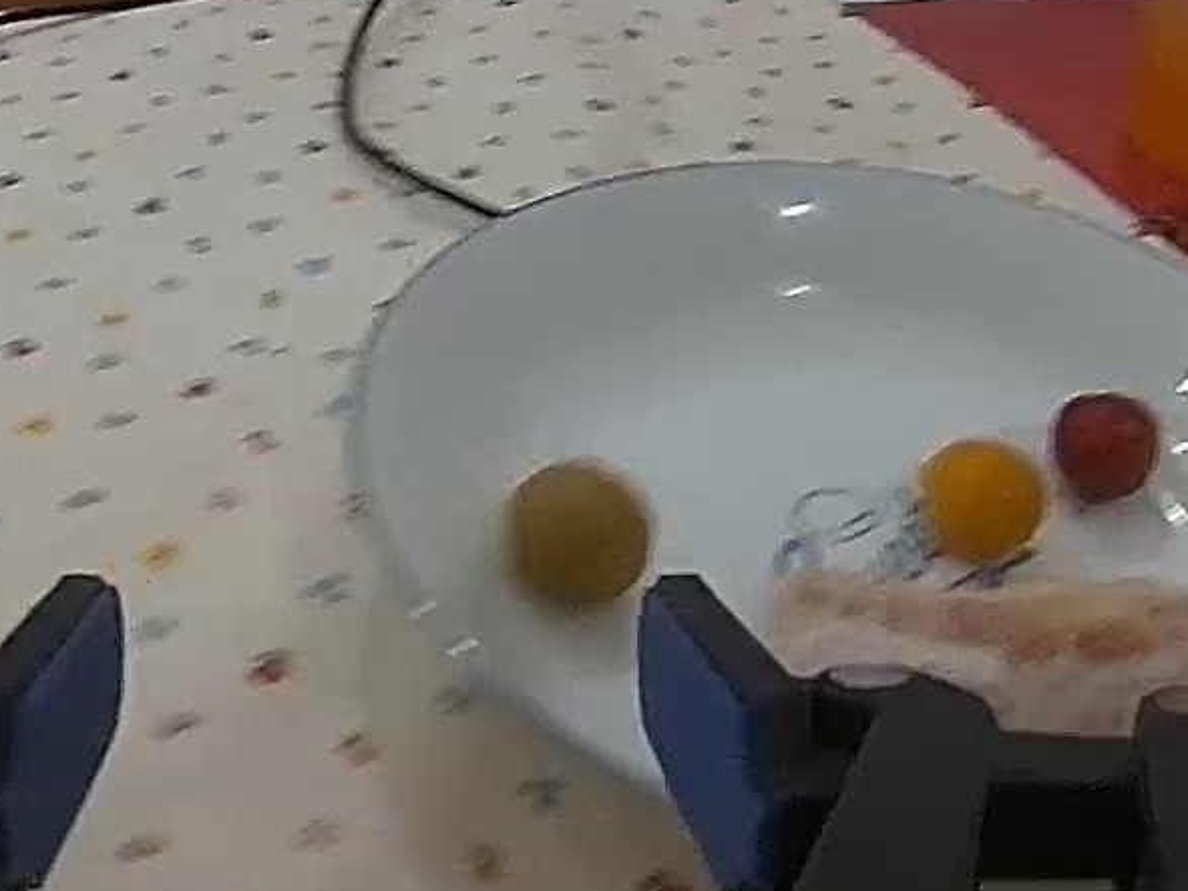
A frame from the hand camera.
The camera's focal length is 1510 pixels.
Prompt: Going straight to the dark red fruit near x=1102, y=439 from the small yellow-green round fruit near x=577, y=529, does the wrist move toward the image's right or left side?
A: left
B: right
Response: B

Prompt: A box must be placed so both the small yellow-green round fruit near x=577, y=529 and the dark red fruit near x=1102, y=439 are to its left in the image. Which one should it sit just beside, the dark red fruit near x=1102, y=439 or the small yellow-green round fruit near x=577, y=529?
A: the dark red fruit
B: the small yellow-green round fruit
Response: A

